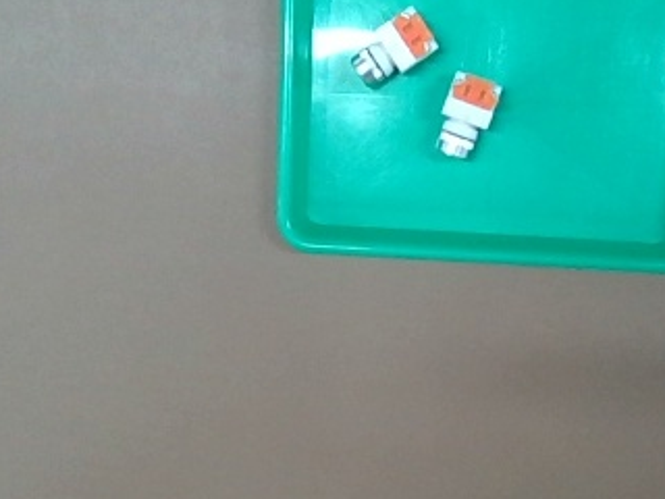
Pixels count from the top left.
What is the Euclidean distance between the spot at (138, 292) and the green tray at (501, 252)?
0.309 m
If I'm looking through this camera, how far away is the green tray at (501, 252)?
0.638 m
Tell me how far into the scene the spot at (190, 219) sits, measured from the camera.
0.684 m
